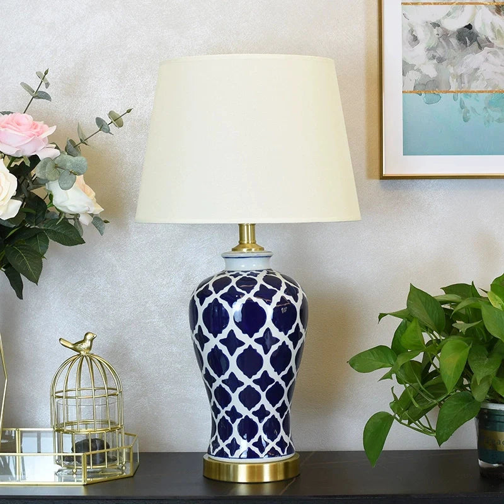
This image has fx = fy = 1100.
Would you say the gold birdcage at pixel (x=87, y=412) sits under 400 centimetres away from the camera? Answer yes or no. Yes.
From the camera, how far is the blue and white ceramic lamp base at pixel (x=249, y=356)? 157 centimetres.
So how far is the gold birdcage at pixel (x=87, y=412) from the gold base ring at pixel (x=251, y=469)? 33 centimetres.
Could you work out the distance between the white rose at pixel (x=75, y=200) and point (x=332, y=412)? 57 centimetres.
